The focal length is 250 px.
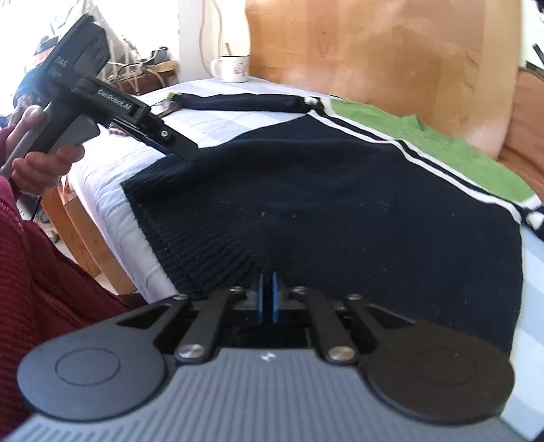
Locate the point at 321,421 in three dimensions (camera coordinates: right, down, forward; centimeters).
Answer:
(1.0, 3.8, 3.7)

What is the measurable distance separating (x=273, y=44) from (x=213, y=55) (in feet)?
1.102

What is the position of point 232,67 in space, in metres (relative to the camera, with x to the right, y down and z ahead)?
(-0.106, -0.434, 0.599)

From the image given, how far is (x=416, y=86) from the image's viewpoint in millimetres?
386

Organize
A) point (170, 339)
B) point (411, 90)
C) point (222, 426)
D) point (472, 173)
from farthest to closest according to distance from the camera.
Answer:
point (411, 90) → point (472, 173) → point (170, 339) → point (222, 426)

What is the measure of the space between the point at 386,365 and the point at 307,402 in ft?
0.069

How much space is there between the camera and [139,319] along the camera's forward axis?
70 mm

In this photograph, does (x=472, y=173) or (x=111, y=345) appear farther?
(x=472, y=173)

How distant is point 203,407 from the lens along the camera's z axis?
3.9 centimetres

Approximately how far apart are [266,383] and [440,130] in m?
0.539

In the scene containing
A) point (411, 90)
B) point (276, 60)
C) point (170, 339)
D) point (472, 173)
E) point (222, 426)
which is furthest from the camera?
point (276, 60)

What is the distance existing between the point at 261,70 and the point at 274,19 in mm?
164

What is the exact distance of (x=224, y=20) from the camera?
0.626 metres

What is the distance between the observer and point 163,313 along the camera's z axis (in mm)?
77

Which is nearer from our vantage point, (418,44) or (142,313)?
(142,313)

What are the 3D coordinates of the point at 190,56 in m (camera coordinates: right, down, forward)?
(-0.330, -0.692, 0.841)

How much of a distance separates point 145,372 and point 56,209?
96.3cm

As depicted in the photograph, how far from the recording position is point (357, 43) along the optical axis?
412 mm

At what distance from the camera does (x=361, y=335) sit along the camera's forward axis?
2.67 inches

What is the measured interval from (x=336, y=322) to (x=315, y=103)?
413 millimetres

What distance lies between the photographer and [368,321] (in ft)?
0.226

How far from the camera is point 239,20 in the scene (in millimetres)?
584

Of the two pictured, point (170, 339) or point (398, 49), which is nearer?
point (170, 339)
